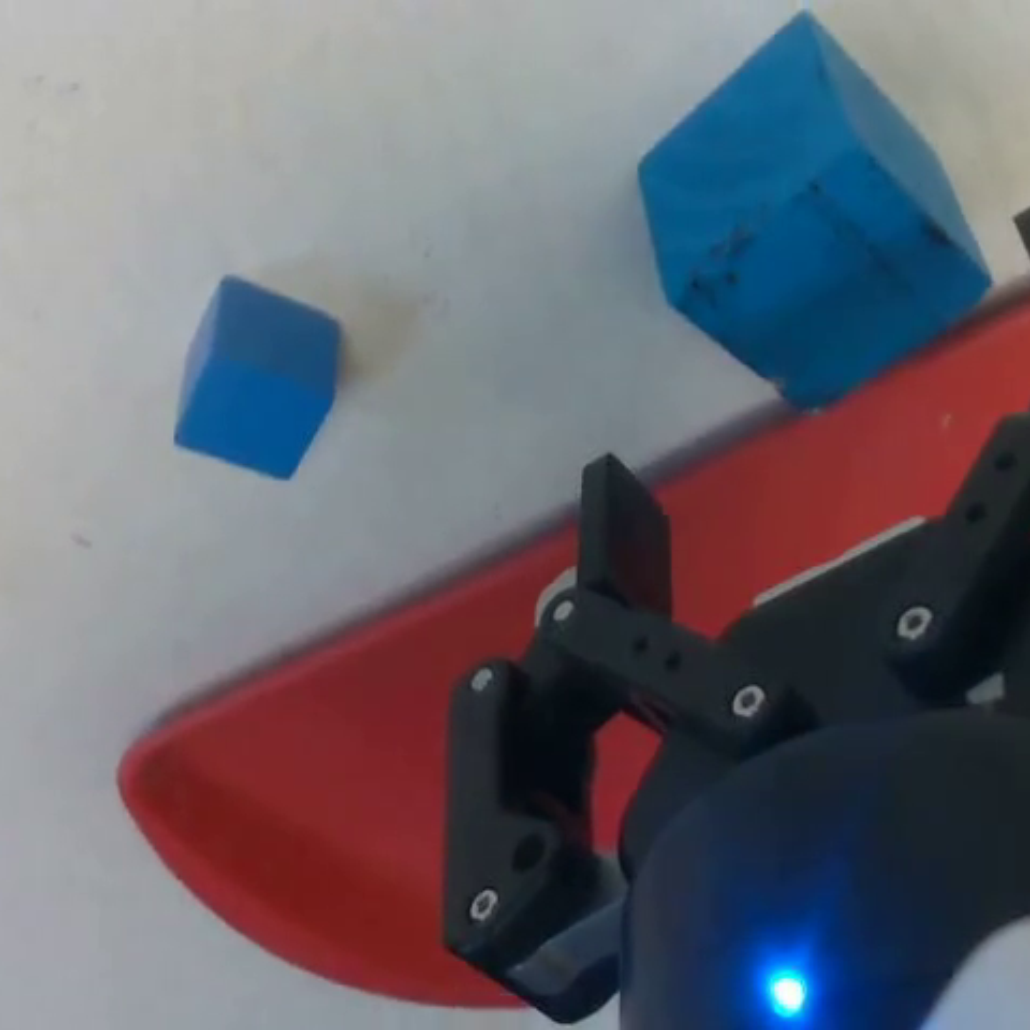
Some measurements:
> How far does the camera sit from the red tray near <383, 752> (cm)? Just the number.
44.2
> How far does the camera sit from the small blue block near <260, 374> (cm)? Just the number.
28.7
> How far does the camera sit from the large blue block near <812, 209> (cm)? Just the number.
23.8
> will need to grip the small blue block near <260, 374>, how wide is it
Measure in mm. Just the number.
36
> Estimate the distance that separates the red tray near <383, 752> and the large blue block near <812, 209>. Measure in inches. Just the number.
10.6
